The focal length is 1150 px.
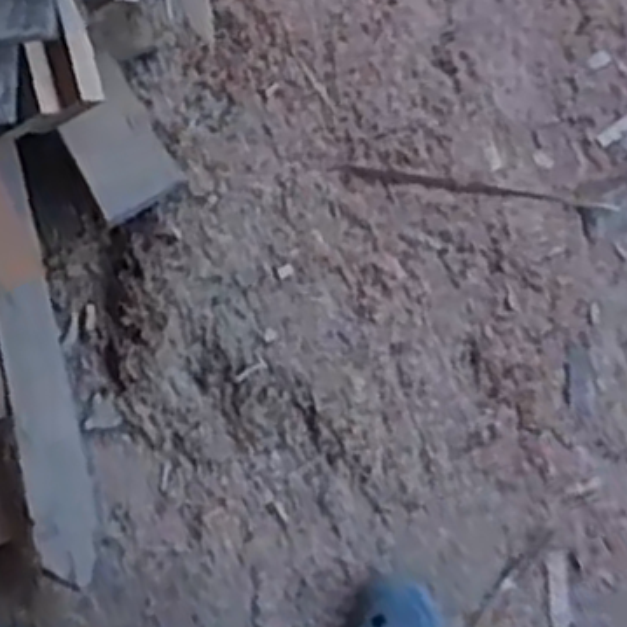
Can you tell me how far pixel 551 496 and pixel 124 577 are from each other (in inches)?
21.52

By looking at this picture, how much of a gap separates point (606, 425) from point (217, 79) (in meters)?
0.659

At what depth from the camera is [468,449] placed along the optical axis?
4.885ft

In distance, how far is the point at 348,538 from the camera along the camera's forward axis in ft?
4.911

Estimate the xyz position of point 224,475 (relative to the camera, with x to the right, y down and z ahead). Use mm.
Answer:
(-114, 201, 1495)

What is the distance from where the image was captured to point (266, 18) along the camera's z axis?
1.451 metres

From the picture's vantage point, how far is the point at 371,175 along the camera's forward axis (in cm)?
145.5

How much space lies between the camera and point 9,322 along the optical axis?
141.0 centimetres

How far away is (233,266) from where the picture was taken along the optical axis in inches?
56.96

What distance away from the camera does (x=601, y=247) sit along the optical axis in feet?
4.815

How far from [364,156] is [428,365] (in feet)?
0.907

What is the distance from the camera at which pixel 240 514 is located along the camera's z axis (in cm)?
150.0

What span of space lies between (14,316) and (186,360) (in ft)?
0.723

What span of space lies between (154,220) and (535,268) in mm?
481

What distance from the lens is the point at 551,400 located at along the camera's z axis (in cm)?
148.0

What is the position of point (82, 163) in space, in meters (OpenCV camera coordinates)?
(-0.284, -0.184, 1.391)

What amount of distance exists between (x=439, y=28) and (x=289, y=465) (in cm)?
59.1

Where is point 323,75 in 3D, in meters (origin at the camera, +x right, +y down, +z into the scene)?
(0.014, -0.307, 1.457)
